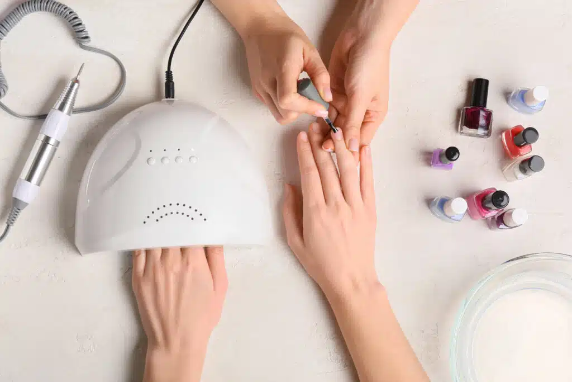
the pink nail polish bottle at pixel (486, 203) range from camera	0.746 m
the dark red nail polish bottle at pixel (477, 112) depth value	0.768 m
spatial distance the light blue nail polish bottle at pixel (528, 99) to the dark red nail polish bottle at pixel (477, 112)	0.057 m
the light blue nail polish bottle at pixel (528, 99) depth estimate	0.764 m
lens-to-white uv nail lamp distance	0.653 m
farther from lens, the spot at pixel (433, 194) or the spot at pixel (187, 204)	the spot at pixel (433, 194)
sensor-to-spot at pixel (373, 174) distance	0.767 m
the spot at pixel (530, 234) depth (from camera)	0.777 m
